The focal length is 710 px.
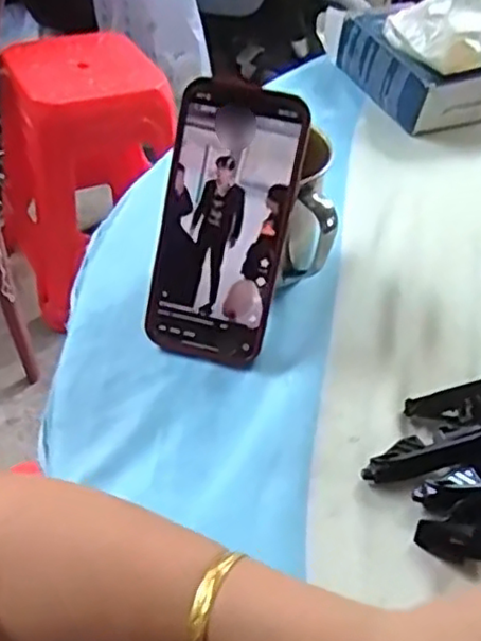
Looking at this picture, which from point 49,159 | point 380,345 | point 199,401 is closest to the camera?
point 199,401

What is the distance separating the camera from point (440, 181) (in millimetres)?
656

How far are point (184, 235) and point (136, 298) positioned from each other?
2.59 inches

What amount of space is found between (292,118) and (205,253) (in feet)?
0.309

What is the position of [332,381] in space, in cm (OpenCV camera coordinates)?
(5.9, 4.1, 45.1)

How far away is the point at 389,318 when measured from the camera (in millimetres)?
503

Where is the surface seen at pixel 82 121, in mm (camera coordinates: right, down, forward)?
(-335, -412, 1585)

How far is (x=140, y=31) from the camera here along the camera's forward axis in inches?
89.17

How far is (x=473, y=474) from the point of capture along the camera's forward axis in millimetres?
390

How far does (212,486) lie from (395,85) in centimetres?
47.9

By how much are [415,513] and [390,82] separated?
0.475 metres

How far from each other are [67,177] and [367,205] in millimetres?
1272

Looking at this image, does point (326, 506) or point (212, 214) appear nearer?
point (326, 506)

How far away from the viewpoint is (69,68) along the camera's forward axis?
62.87 inches

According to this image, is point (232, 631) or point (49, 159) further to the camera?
point (49, 159)

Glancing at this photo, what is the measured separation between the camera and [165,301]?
1.509 feet

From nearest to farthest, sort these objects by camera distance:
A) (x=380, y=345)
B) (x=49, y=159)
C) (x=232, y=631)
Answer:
(x=232, y=631)
(x=380, y=345)
(x=49, y=159)

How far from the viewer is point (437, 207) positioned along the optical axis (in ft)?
2.036

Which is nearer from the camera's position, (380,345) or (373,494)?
(373,494)

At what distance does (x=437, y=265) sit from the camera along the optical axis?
0.558m

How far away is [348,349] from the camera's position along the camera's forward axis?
47.5cm

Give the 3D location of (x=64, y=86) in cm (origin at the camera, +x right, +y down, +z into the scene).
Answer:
(-36.4, -47.3, 155.8)

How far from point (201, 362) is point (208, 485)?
0.096m
